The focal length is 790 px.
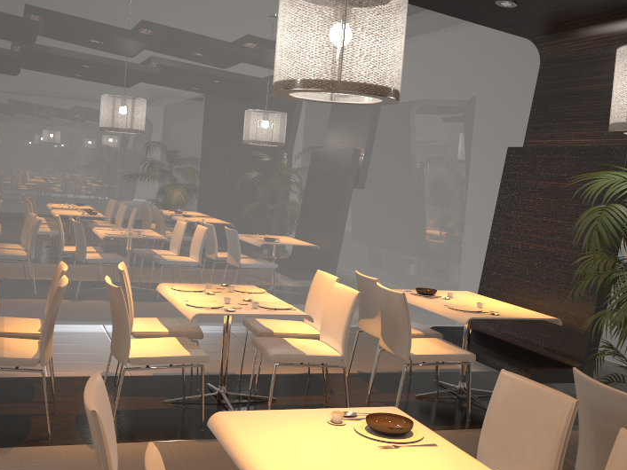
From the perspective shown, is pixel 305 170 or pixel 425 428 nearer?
pixel 425 428

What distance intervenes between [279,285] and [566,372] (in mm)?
3173

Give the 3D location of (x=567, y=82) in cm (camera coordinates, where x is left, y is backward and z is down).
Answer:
(-208, -652, -125)

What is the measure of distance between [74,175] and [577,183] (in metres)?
4.30

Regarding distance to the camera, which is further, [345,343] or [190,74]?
[190,74]

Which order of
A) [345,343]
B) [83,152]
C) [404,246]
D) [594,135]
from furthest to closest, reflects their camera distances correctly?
1. [404,246]
2. [83,152]
3. [594,135]
4. [345,343]

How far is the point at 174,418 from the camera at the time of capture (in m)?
4.96

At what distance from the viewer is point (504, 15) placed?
624 cm

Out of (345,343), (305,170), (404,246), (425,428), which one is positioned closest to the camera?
(425,428)

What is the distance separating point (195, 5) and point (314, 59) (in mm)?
4136

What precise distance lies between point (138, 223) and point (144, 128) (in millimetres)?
893

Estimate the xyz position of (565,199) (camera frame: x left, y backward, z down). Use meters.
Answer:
(-1.91, -6.08, -0.28)

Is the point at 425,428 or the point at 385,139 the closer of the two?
the point at 425,428

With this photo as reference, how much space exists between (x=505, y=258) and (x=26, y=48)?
178 inches

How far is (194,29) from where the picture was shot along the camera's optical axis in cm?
732

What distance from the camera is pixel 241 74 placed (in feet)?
24.7

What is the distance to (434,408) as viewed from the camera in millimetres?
5717

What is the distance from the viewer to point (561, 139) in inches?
254

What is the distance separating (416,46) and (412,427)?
6.09m

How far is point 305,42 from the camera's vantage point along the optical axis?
358 cm

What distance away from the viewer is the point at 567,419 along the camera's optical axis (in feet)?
9.45

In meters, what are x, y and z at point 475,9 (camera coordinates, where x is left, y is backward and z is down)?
(-1.27, -6.21, -1.78)

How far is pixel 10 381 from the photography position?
5.41 m
